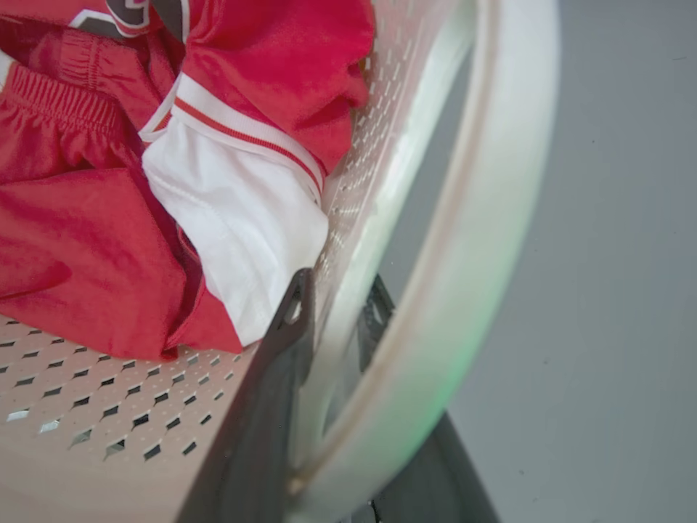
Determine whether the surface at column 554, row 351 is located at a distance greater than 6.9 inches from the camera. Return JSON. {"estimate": true}
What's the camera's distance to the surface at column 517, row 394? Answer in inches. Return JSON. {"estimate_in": 10.9}
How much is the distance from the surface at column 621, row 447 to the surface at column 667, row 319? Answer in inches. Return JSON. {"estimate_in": 4.2}
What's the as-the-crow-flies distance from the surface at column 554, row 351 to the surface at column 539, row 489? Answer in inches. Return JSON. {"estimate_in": 4.4}
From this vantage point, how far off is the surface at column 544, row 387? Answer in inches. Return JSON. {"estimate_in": 11.1}
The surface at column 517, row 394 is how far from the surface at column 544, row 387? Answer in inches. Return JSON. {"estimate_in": 1.0}
